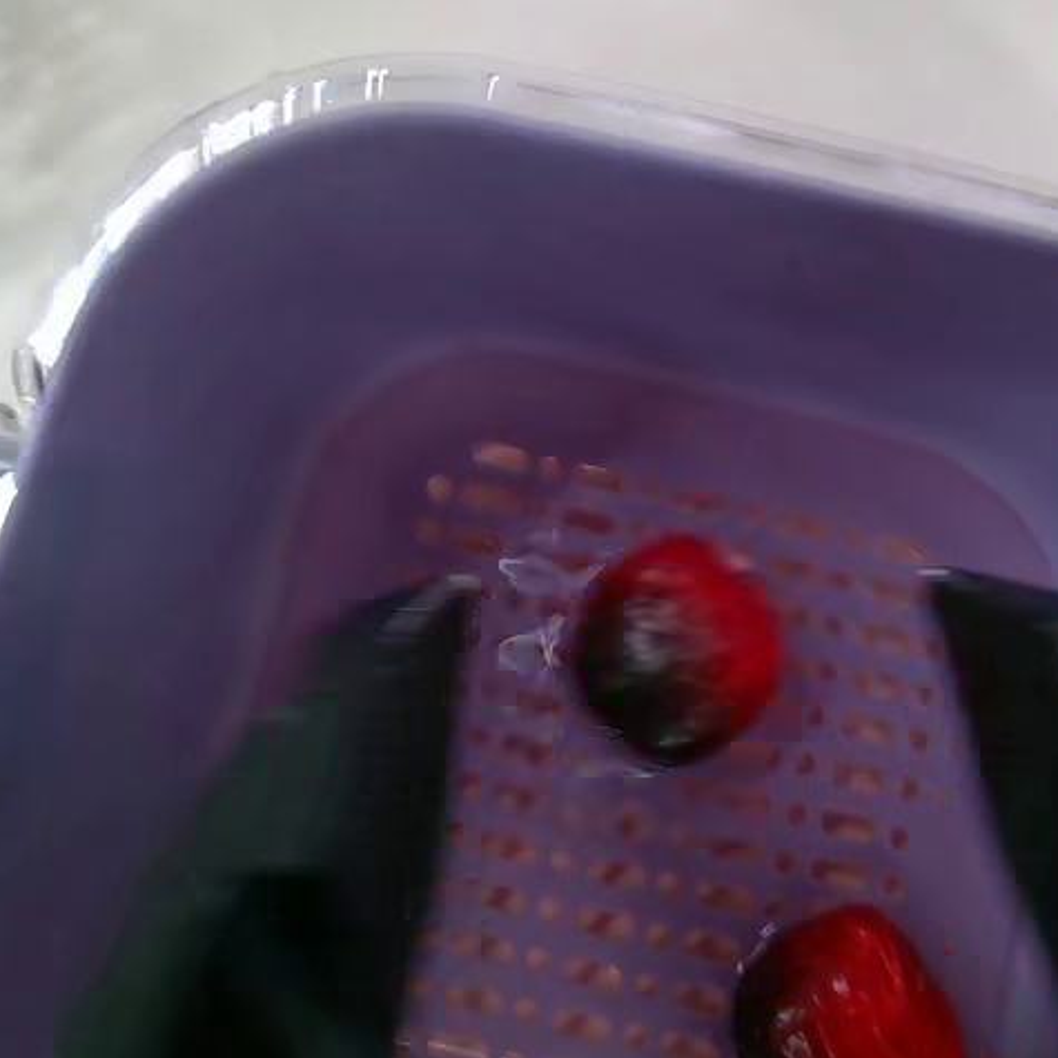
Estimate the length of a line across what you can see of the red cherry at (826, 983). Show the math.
Physical size ≈ 2.9 cm
Edges: (740, 983), (934, 983)
Apparent size = 934 - 740 = 194 px
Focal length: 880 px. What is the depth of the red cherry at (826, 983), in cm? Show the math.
Depth = focal length * physical size / apparent size = 880 * 2.9 / 194 = 13.2 cm
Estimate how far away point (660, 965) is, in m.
0.135
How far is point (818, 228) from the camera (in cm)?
9.7
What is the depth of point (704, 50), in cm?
17.7
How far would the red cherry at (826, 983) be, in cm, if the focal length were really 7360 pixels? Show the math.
Depth = focal length * physical size / apparent size = 7360 * 2.9 / 194 = 110.0 cm
